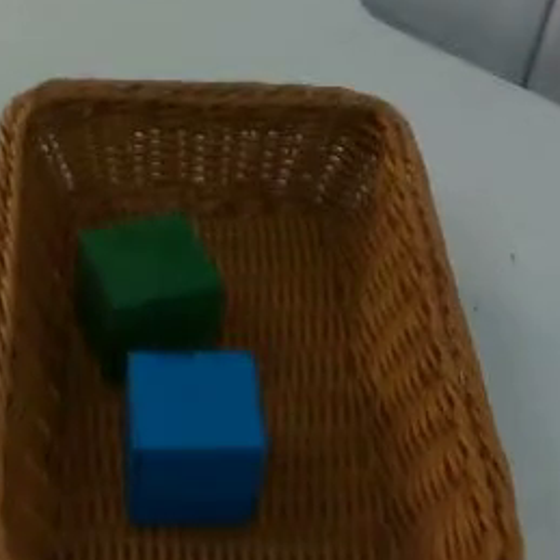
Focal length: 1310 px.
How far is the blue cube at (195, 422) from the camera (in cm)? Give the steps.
Actual size ≈ 6.8 cm
Edges: (195, 353), (195, 524)
Size in pixels = 524 − 353 = 171 px
Depth = focal length × actual size / size in pixels = 1310 × 6.8 / 171 = 52.1 cm
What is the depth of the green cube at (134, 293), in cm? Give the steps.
Actual size ≈ 6.4 cm
Edges: (79, 313), (213, 265)
Size in pixels = √((213 − 79)² + (313 − 265)²) = 142 px
Depth = focal length × actual size / size in pixels = 1310 × 6.4 / 142 = 59.0 cm
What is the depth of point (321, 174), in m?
0.653
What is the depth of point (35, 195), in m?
0.608
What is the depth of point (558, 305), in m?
0.642
